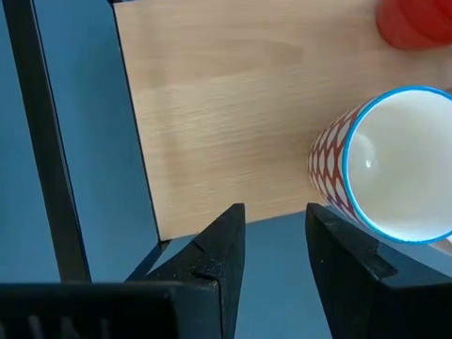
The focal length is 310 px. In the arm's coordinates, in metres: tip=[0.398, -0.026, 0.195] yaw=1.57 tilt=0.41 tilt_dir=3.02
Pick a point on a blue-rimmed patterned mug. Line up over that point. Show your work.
Blue-rimmed patterned mug: pixel (415, 164)
Spot straight below the gripper: (257, 198)
Gap right in the image ≈ 0.096 m
Gap up in the image ≈ 0.024 m
Image right, in the arm's axes = (cos(yaw), sin(yaw)) = (cos(1.57), sin(1.57)) = (0.001, 1.000)
Image up, in the arm's axes = (-sin(yaw), cos(yaw)) = (-1.000, 0.001)
Move = gap right × image right + gap up × image up = 0.096 × (0.001, 1.000) + 0.024 × (-1.000, 0.001) = (-0.024, 0.096) m
New position = tip + move = (0.398, -0.026) + (-0.024, 0.096) = (0.374, 0.070) m
Length of the move = √((-0.024)² + 0.096²) = 0.099 m
Already lined up (within 0.02 m)? 0.099 ≥ 0.02, so no
